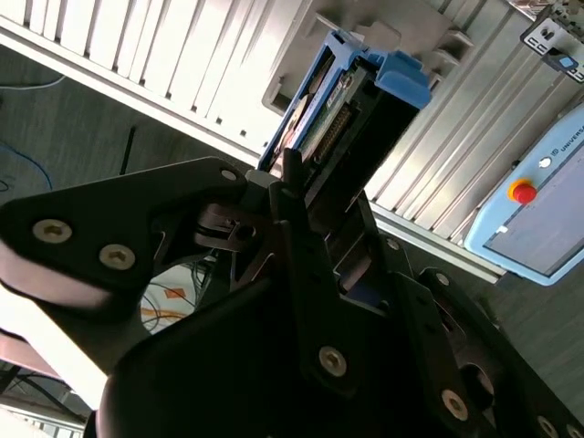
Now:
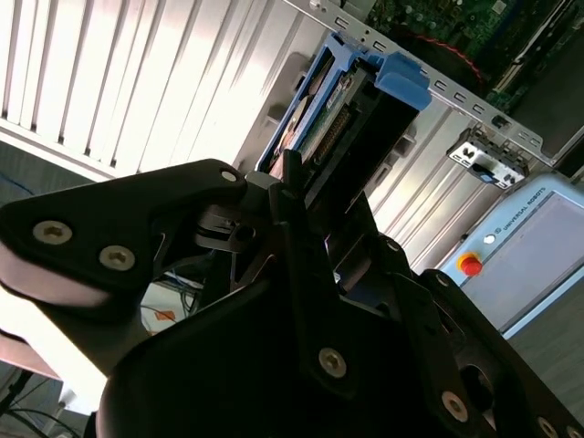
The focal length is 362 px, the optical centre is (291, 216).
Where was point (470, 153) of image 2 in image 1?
[549, 34]
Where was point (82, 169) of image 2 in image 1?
[109, 87]
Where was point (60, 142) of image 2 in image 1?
[86, 57]
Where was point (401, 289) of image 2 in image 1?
on the gripper
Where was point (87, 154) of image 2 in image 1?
[114, 71]
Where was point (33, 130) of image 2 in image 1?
[57, 42]
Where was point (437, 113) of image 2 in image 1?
[494, 19]
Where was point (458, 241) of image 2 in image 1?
[506, 172]
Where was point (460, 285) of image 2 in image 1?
[509, 217]
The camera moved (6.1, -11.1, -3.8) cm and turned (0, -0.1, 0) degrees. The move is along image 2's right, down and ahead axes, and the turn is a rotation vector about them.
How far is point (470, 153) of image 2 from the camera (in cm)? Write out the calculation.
Match in image 1: (549, 34)
Lens distortion: small
Without the rotation = (549, 34) rotated by (0, 0.1, 0) degrees = (550, 34)
Shift in y = 34 - 153 = -119 px
Pixels from centre = 34 - 216 = -182 px
Depth = (focal length · move down - pixels from centre · move ahead) / shift = (362 · (-11.1) - (-182) · (-3.8)) / (-119) = (-4018.2 - 691.6) / (-119) = -4709.8 / (-119) = 39.6 cm
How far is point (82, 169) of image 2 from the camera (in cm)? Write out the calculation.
Match in image 1: (109, 87)
Lens distortion: small
Without the rotation = (109, 87) rotated by (0, 0.1, 0) degrees = (110, 87)
Shift in y = 87 - 169 = -82 px
Pixels from centre = 87 - 216 = -129 px
Depth = (focal length · move down - pixels from centre · move ahead) / shift = (362 · (-11.1) - (-129) · (-3.8)) / (-82) = (-4018.2 - 490.2) / (-82) = -4508.4 / (-82) = 55.0 cm
